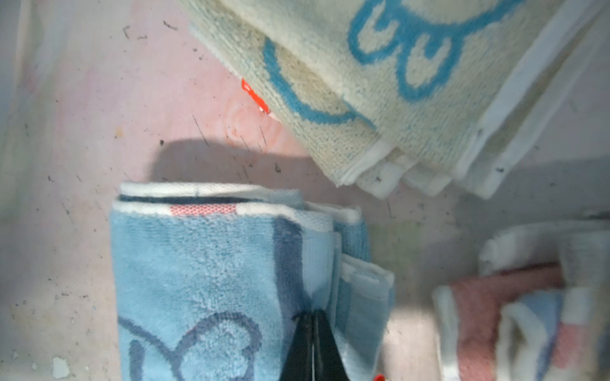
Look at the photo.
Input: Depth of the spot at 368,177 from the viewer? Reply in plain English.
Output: Estimated at 9.1 cm.
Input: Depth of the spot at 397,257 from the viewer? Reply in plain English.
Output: Estimated at 10.2 cm.
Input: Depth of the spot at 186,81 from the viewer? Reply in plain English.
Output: Estimated at 12.0 cm.
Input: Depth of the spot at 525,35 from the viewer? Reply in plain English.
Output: Estimated at 6.7 cm.
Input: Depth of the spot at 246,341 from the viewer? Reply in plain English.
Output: Estimated at 9.1 cm.
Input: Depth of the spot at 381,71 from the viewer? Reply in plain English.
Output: Estimated at 7.5 cm.
